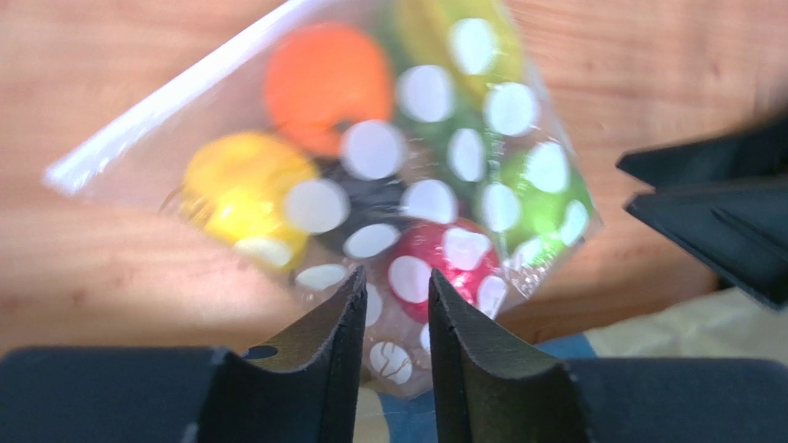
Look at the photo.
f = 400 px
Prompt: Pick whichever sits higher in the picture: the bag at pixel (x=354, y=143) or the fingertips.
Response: the bag at pixel (x=354, y=143)

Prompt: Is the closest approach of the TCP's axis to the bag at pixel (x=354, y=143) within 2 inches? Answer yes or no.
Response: yes

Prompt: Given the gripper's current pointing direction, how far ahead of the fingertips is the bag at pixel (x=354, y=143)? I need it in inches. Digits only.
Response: 3.5

